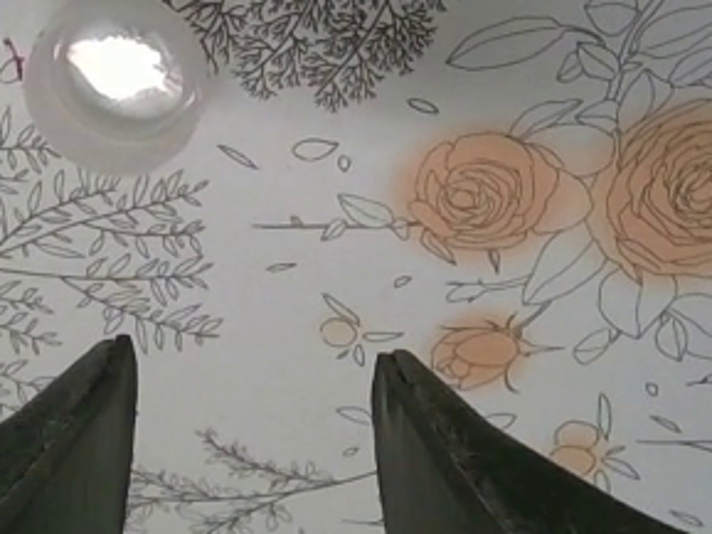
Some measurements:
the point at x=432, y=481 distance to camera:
96 millimeters
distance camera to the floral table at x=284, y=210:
195 millimeters
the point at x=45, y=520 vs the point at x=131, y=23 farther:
the point at x=131, y=23
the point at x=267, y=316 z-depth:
209 millimeters
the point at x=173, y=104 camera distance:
179 millimeters
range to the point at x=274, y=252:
200 millimeters
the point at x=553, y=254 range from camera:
200 millimeters
